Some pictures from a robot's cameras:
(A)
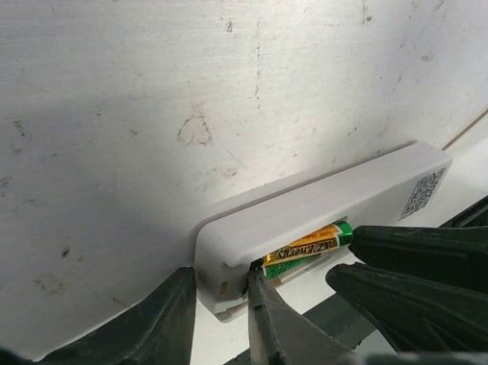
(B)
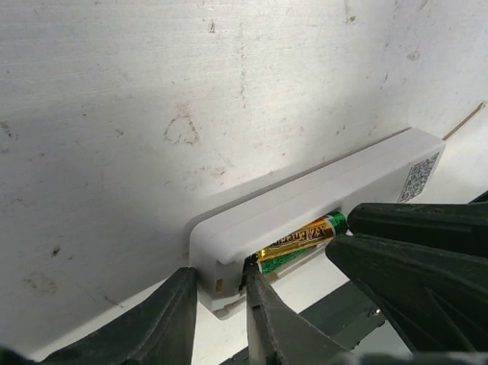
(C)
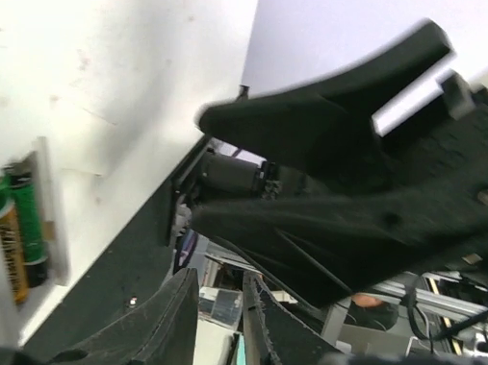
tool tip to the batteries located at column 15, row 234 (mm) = 68
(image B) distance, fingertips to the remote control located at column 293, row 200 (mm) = 39
